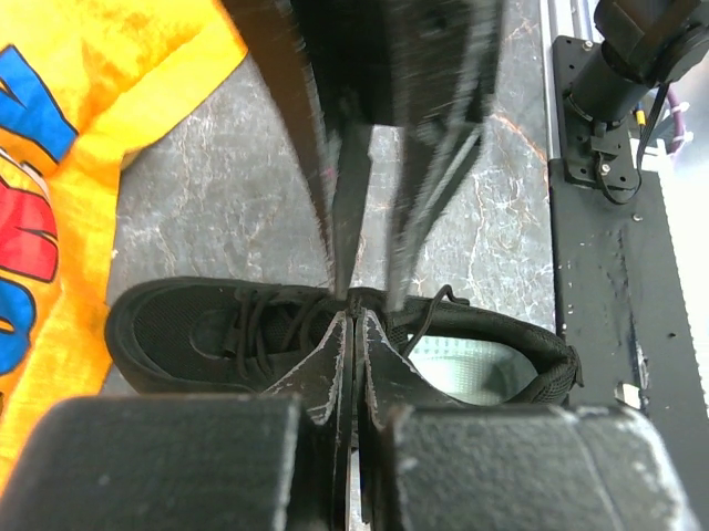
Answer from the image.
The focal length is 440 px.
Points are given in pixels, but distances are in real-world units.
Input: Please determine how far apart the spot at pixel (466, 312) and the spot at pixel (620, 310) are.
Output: 19.7 cm
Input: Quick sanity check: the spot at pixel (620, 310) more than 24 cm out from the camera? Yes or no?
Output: yes
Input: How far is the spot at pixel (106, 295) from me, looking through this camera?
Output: 31.2 cm
